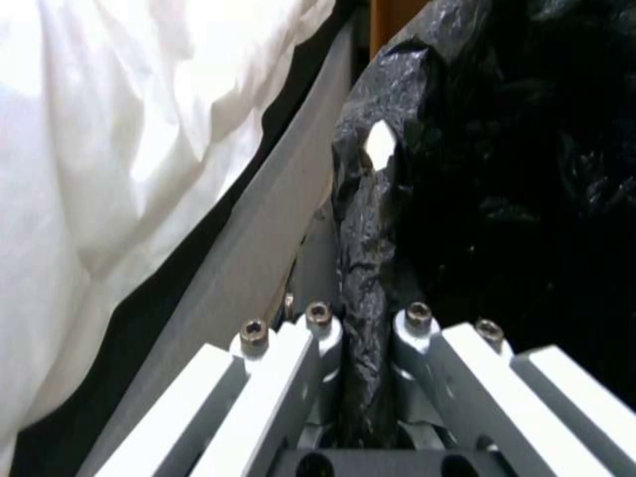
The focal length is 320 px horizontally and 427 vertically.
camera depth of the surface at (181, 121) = 29.3 cm.
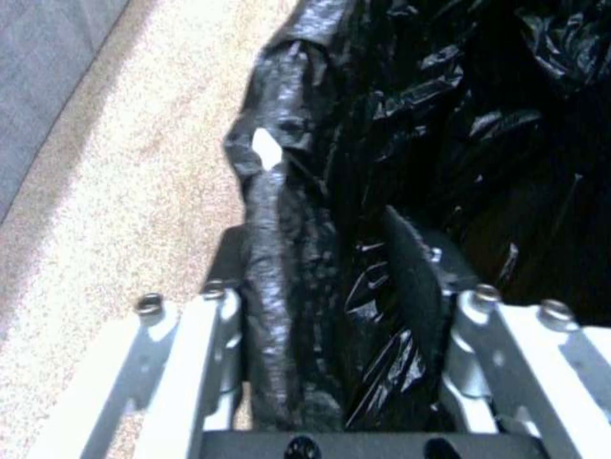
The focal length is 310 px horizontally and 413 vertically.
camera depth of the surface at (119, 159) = 38.5 cm.
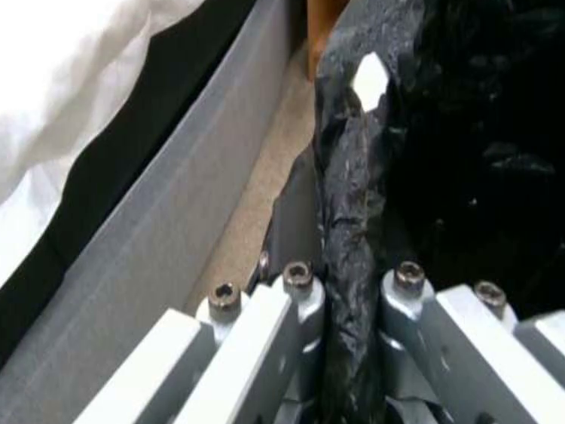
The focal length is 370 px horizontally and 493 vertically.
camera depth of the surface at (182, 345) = 8.1 cm.
